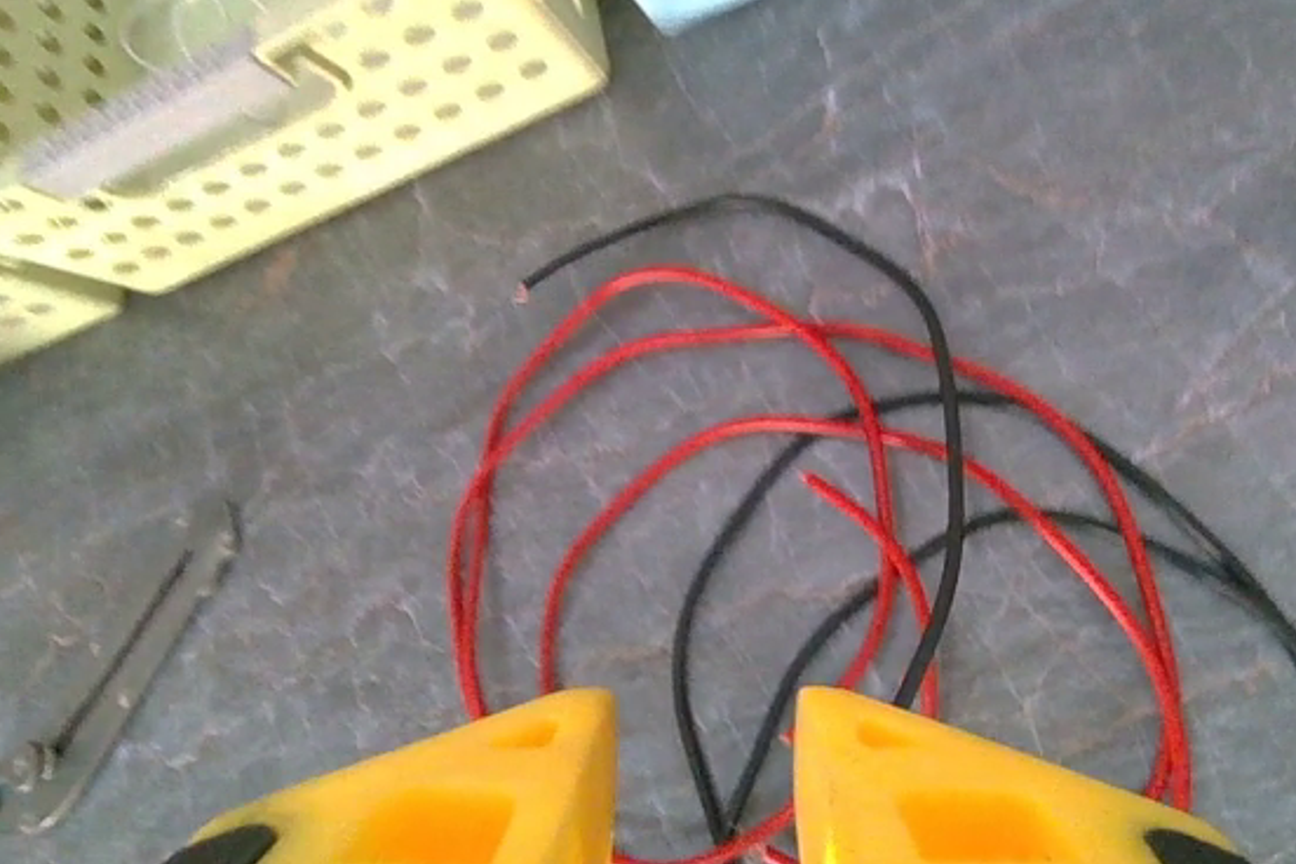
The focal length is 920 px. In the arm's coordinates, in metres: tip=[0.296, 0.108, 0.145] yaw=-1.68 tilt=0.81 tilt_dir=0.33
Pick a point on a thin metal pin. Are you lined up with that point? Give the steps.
Thin metal pin: at (109, 689)
Where the gripper would land if lowered vertically: (925, 678)
Offset right in the image ~ -0.267 m
Offset up in the image ~ -0.009 m
Image right, in the arm's axes = (cos(yaw), sin(yaw)) = (cos(-1.68), sin(-1.68)) = (-0.109, -0.994)
Image up, in the arm's axes = (-sin(yaw), cos(yaw)) = (0.994, -0.109)
Move = offset right * image right + offset up * image up = -0.267 * (-0.109, -0.994) + (-0.009) * (0.994, -0.109) = (0.020, 0.266) m
New position = tip + move = (0.296, 0.108) + (0.020, 0.266) = (0.316, 0.374) m
Length of the move = sqrt(0.020**2 + 0.266**2) = 0.267 m
Lined up (within 0.02 m)? 0.267 >= 0.02, so no
